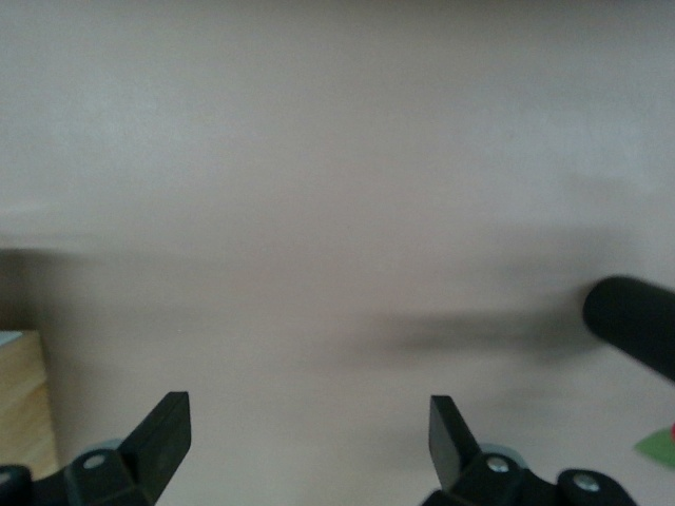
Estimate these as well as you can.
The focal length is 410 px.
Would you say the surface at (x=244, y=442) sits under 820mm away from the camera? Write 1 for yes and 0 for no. 1
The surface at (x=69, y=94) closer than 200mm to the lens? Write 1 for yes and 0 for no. 0
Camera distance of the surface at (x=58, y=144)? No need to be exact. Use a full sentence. The surface at (x=58, y=144) appears at a camera distance of 516mm.
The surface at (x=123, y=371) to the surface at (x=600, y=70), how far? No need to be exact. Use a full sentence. Taking depth into account, the surface at (x=123, y=371) and the surface at (x=600, y=70) are 752mm apart.
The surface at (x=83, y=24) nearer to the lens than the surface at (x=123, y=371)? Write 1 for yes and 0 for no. 1
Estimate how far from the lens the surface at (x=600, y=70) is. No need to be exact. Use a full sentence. The z-distance from the camera to the surface at (x=600, y=70) is 506mm.
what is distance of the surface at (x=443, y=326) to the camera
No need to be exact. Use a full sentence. From the look of it, the surface at (x=443, y=326) is 568mm from the camera.
